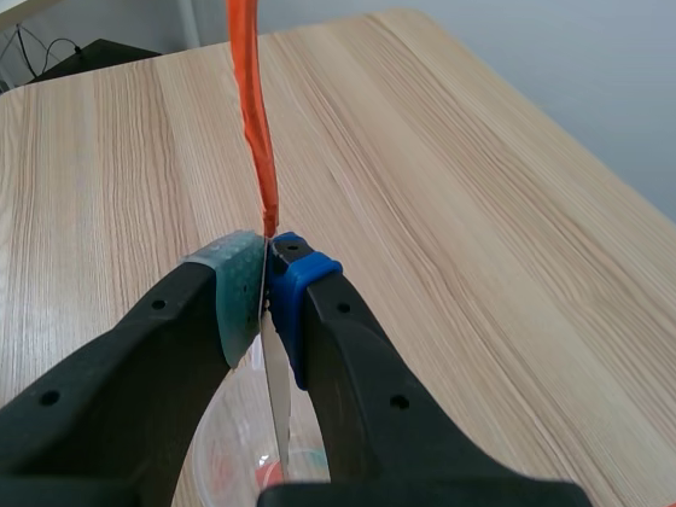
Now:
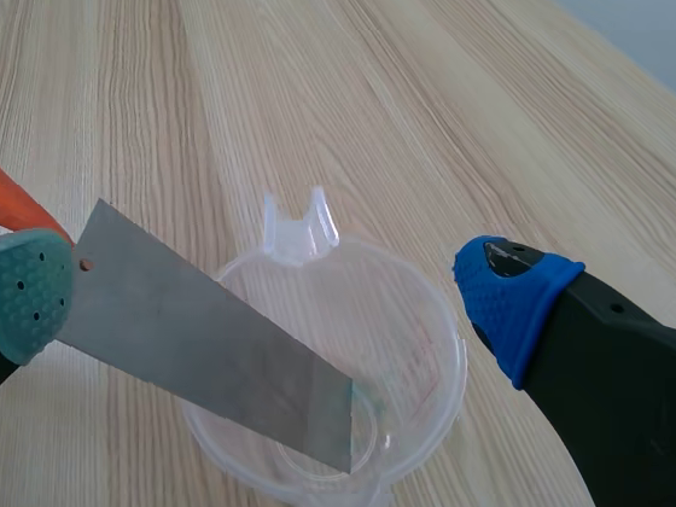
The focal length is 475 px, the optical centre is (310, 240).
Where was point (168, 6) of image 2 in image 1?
[157, 111]
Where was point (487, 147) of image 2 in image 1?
[431, 226]
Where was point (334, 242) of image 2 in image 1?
hidden
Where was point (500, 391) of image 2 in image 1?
hidden
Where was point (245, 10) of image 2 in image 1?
[223, 108]
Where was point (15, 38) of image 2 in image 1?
[29, 155]
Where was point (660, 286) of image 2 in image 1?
[571, 342]
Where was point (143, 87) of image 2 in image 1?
[140, 194]
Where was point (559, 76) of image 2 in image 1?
[495, 149]
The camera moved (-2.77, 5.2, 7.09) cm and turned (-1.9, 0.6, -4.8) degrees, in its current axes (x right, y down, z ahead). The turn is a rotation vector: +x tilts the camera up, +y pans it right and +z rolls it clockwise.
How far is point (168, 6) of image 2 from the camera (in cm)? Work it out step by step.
In image 1: (157, 111)
Lens distortion: small
Without the rotation = (157, 111) rotated by (1.9, -0.6, 4.8) degrees = (162, 81)
Shift in y = 81 − 6 = 75 px
Pixels from centre = 81 − 240 = -159 px
Depth = (focal length × move down − pixels from centre × move ahead) / shift = (475 × 5.2 − (-159) × 7.09) / 75 = (2470 − (-1127.31)) / 75 = 3597.31 / 75 = 48.0 cm
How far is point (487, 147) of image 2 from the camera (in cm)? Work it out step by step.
In image 1: (431, 226)
Lens distortion: small
Without the rotation = (431, 226) rotated by (1.9, -0.6, 4.8) degrees = (427, 220)
Shift in y = 220 − 147 = 73 px
Pixels from centre = 220 − 240 = -20 px
Depth = (focal length × move down − pixels from centre × move ahead) / shift = (475 × 5.2 − (-20) × 7.09) / 73 = (2470 − (-141.8)) / 73 = 2611.8 / 73 = 35.8 cm
